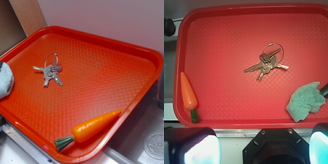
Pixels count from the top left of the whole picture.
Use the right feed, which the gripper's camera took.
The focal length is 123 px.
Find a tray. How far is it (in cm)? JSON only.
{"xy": [258, 122], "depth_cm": 28.0}
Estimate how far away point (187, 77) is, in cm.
30.2
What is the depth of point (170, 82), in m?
0.321
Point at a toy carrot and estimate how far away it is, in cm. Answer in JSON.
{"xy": [188, 96], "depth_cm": 28.4}
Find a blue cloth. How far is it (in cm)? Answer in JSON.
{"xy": [305, 102], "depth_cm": 27.8}
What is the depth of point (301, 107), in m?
0.275
